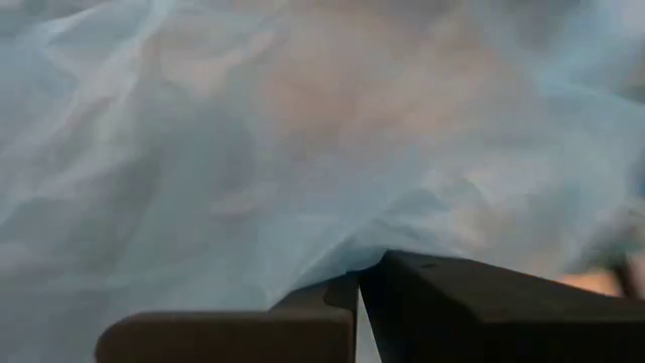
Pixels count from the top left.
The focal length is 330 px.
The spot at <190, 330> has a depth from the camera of 3.5 centimetres.
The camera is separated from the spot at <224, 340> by 3.5 centimetres.
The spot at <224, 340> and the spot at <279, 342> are 0.6 centimetres apart.
